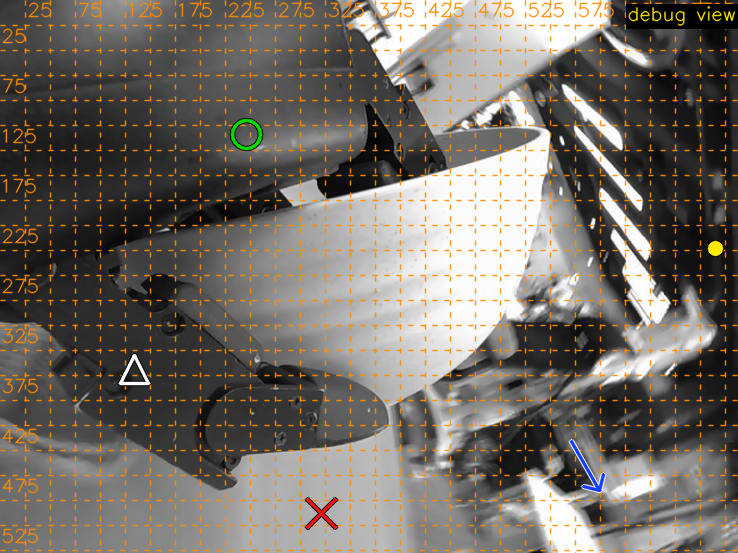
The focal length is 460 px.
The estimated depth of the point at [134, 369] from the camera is 9 centimeters.
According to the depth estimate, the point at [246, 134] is 9 centimeters from the camera.
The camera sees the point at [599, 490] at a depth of 274 centimeters.
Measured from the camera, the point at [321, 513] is 47 centimeters away.
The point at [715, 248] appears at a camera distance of 450 centimeters.
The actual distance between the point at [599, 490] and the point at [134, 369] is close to 327 centimeters.
